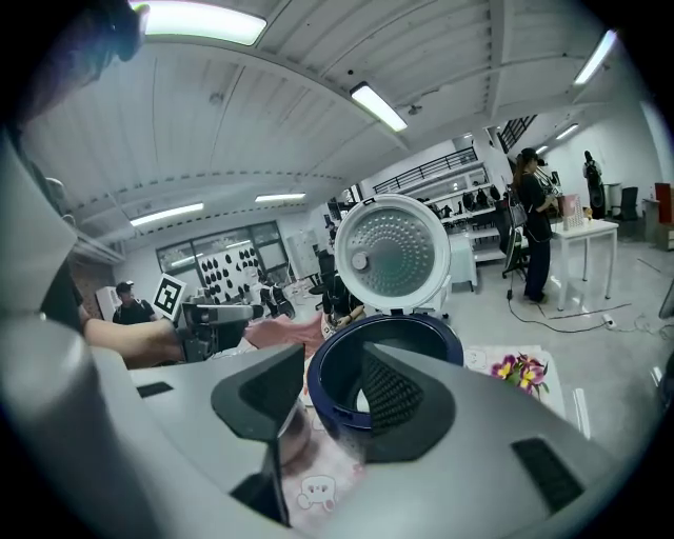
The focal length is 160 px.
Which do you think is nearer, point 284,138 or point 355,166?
point 284,138

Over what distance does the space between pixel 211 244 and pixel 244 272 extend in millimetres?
1156

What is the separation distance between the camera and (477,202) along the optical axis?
2025 millimetres

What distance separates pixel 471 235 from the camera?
2391 millimetres

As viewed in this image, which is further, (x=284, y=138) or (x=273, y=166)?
(x=273, y=166)

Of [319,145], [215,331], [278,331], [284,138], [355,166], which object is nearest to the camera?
[215,331]

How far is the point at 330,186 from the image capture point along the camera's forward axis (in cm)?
402.6

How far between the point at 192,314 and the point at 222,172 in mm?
2902

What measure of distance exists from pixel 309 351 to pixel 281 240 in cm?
406.1

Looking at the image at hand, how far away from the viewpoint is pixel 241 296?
389.9 centimetres

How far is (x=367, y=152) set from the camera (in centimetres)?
287.2

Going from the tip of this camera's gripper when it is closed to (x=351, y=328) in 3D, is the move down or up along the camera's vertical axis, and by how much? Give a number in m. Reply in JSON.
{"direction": "down", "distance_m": 0.094}

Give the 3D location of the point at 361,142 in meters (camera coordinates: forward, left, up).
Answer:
(2.480, -0.456, 2.307)

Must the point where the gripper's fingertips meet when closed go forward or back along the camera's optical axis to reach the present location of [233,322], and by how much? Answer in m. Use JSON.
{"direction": "forward", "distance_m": 0.116}

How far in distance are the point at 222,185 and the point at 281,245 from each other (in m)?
2.604

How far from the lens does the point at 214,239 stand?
11.608 feet

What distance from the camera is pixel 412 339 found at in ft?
1.016

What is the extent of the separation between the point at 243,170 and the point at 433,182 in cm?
350.2

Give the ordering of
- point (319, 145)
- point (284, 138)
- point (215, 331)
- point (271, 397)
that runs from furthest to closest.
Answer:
point (319, 145), point (284, 138), point (215, 331), point (271, 397)

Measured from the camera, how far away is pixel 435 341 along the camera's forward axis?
254 millimetres

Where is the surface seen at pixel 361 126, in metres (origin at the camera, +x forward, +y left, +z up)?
(2.001, -0.387, 2.207)

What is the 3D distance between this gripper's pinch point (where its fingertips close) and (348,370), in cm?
30.4

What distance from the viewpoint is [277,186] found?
3208mm

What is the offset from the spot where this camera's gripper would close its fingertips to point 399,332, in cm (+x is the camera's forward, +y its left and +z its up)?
(22.6, -14.9, -9.4)

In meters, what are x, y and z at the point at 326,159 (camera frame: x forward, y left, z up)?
(2.832, 0.201, 2.168)

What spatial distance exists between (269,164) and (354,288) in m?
2.971

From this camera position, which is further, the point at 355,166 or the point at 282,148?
the point at 355,166
